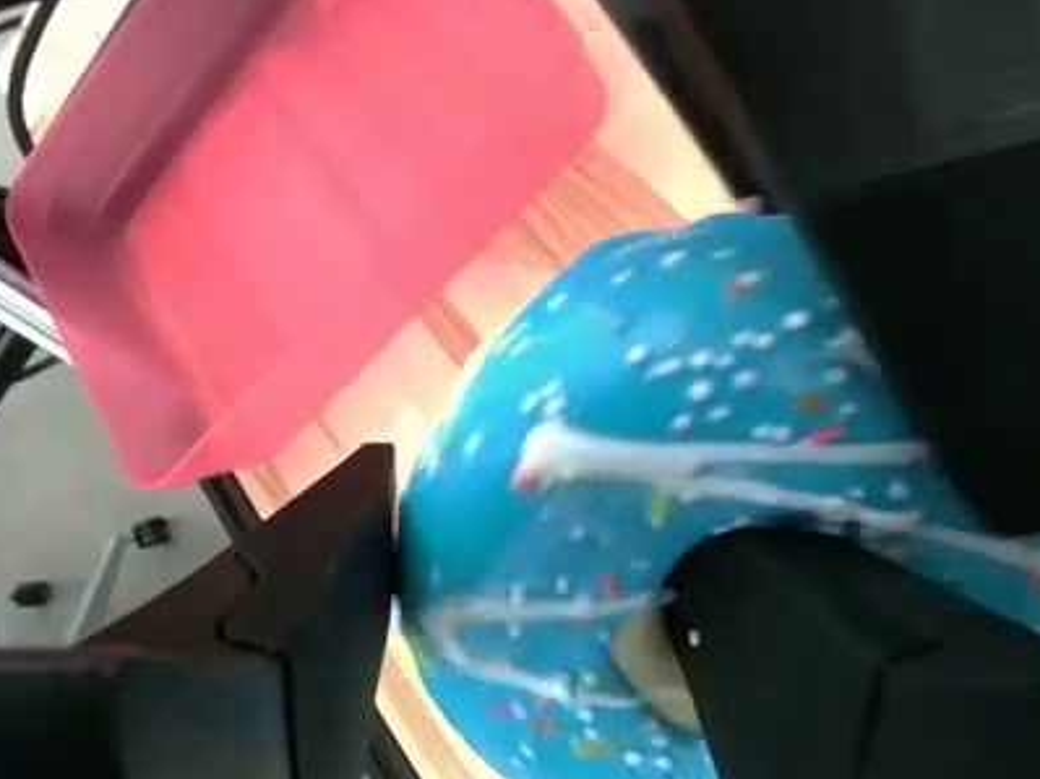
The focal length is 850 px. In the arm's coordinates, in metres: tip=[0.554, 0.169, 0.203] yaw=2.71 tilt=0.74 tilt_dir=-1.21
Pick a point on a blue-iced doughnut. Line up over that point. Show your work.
Blue-iced doughnut: at (678, 412)
Where the gripper would land: (526, 481)
Error right in the image: about 0.028 m
Error up in the image: about 0.007 m
Image right, in the arm's axes = (cos(yaw), sin(yaw)) = (cos(2.71), sin(2.71)) = (-0.908, 0.418)
Image up, in the arm's axes = (-sin(yaw), cos(yaw)) = (-0.418, -0.908)
Move = error right * image right + error up * image up = 0.028 * (-0.908, 0.418) + 0.007 * (-0.418, -0.908) = (-0.028, 0.005) m
New position = tip + move = (0.554, 0.169) + (-0.028, 0.005) = (0.526, 0.174) m
Length of the move = sqrt((-0.028)^2 + 0.005^2) = 0.028 m
Already lined up (within 0.02 m)? 0.028 >= 0.02, so no
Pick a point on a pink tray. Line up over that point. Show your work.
Pink tray: at (334, 102)
Where the gripper would land: (526, 481)
Error right in the image: about -0.201 m
Error up in the image: about 0.167 m
Image right, in the arm's axes = (cos(yaw), sin(yaw)) = (cos(2.71), sin(2.71)) = (-0.908, 0.418)
Image up, in the arm's axes = (-sin(yaw), cos(yaw)) = (-0.418, -0.908)
Move = error right * image right + error up * image up = -0.201 * (-0.908, 0.418) + 0.167 * (-0.418, -0.908) = (0.113, -0.236) m
New position = tip + move = (0.554, 0.169) + (0.113, -0.236) = (0.667, -0.067) m
Length of the move = sqrt(0.113^2 + (-0.236)^2) = 0.262 m
Already lined up (within 0.02 m)? 0.262 >= 0.02, so no
